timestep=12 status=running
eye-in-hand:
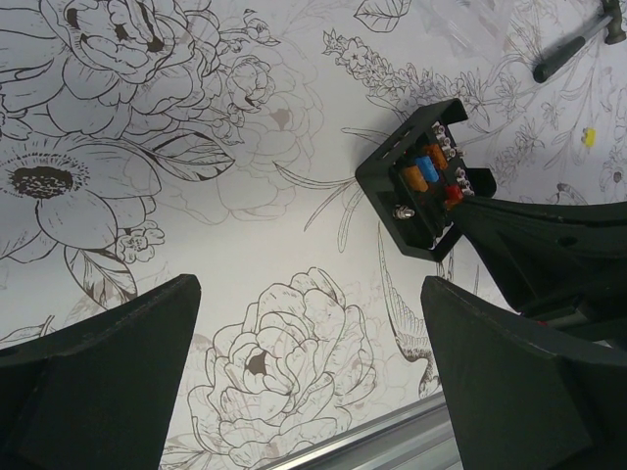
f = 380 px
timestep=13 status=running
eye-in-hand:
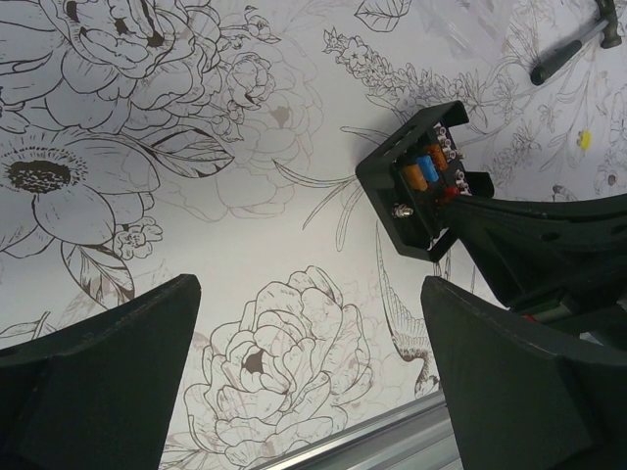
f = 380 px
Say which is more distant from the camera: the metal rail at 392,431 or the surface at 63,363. the metal rail at 392,431
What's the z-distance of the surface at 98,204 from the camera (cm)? 18.6cm
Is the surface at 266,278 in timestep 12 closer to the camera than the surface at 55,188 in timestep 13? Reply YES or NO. NO
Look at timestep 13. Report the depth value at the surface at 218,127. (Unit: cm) 21.3cm
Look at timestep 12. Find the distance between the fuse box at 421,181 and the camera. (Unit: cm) 25.5cm
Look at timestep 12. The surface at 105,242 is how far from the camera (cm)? 19.0cm
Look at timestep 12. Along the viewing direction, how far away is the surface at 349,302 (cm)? 27.6cm
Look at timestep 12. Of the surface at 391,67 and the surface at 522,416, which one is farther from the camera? the surface at 391,67
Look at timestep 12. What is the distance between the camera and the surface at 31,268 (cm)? 17.5cm
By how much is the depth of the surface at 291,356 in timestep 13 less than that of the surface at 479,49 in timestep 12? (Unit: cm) 6.8cm
